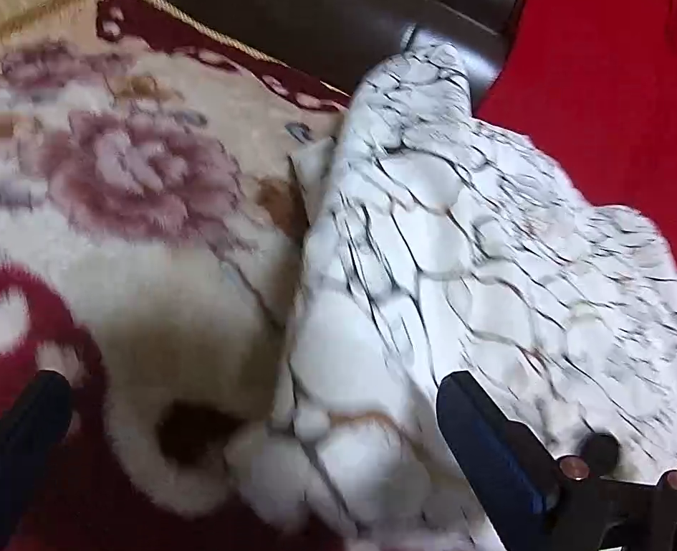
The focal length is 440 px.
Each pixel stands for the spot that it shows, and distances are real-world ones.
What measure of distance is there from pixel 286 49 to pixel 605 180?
0.396m

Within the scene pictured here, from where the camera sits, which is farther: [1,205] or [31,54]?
[31,54]

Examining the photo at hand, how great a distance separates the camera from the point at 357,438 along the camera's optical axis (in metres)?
0.128

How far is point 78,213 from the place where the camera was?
0.607 feet

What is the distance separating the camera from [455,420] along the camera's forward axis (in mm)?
103

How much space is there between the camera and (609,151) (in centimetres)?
43.9

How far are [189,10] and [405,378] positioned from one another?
19.26 inches

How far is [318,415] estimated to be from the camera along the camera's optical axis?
13.0 centimetres

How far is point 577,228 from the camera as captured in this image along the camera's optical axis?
292 mm

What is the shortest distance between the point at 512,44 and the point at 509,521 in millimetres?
492

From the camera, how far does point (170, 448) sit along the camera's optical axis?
0.142 meters

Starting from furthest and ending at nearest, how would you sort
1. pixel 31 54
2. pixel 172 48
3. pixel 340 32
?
pixel 340 32, pixel 172 48, pixel 31 54

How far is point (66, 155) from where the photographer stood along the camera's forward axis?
206 millimetres

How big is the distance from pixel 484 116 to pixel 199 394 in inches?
15.86

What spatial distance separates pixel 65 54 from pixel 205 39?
144 millimetres

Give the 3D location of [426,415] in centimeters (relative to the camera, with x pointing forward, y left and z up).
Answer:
(13.7, -3.0, -4.5)

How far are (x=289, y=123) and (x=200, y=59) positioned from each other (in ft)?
0.379

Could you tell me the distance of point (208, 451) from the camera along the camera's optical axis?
14.7 centimetres

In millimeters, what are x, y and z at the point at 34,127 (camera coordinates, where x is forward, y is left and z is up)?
(211, 183, 90)

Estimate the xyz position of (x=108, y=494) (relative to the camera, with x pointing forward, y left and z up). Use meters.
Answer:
(0.125, 0.076, -0.079)

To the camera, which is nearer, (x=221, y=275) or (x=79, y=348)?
(x=79, y=348)

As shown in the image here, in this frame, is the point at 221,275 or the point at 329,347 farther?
the point at 221,275

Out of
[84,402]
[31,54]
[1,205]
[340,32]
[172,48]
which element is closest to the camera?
[84,402]
